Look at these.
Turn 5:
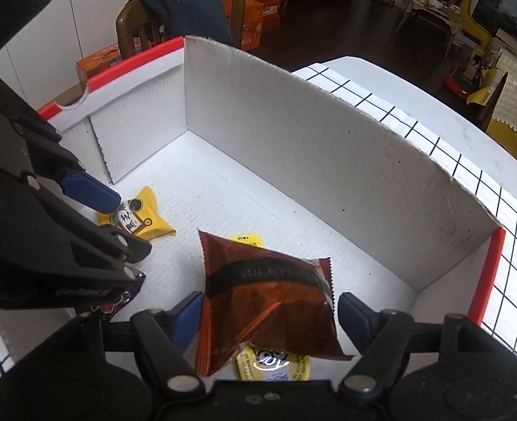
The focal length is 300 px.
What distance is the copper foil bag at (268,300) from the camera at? approximately 139mm
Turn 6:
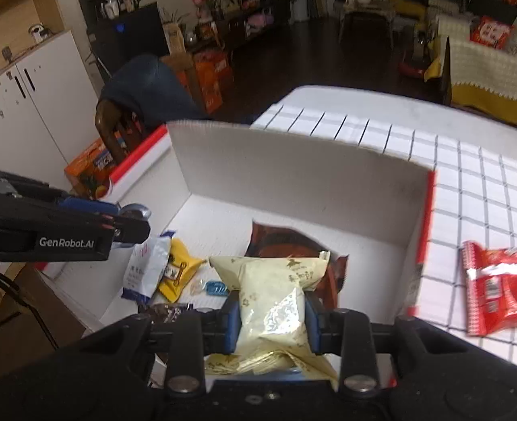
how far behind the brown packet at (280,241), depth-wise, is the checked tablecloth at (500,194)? approximately 75mm
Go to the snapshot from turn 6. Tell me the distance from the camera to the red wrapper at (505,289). approximately 201mm
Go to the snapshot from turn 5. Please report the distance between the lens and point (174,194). approximately 256mm
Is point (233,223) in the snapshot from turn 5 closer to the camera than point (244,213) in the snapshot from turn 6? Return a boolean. true
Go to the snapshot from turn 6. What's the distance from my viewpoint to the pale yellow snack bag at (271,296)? approximately 127mm
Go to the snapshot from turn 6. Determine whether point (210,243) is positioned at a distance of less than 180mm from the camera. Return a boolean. false
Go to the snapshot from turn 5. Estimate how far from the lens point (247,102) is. approximately 228mm
